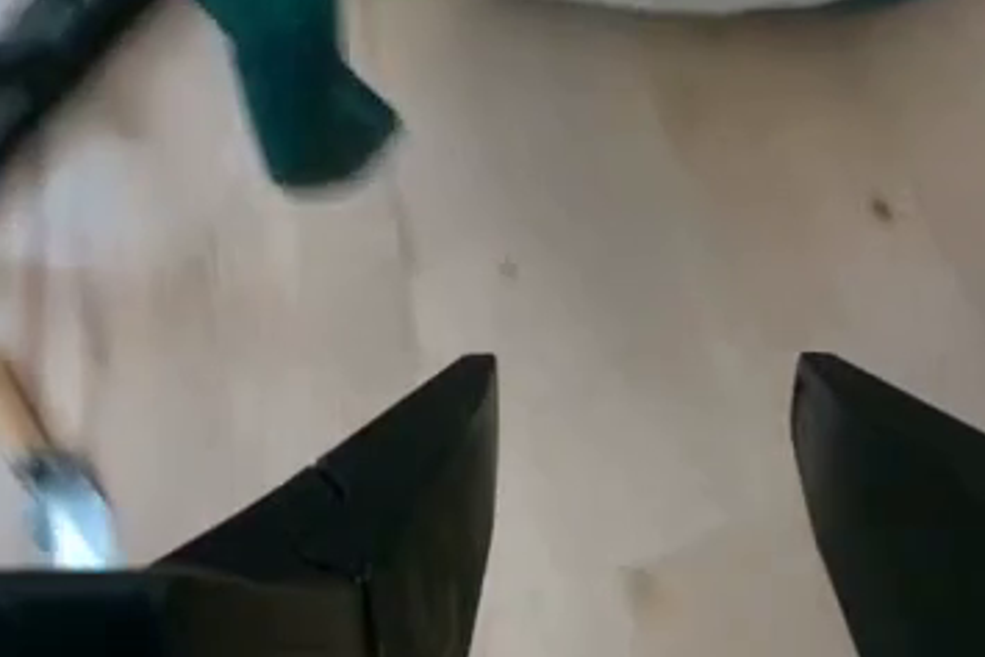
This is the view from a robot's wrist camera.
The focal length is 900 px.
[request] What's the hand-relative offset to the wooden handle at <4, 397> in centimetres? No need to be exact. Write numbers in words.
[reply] left twenty-six centimetres, then down sixteen centimetres, then forward twenty-six centimetres
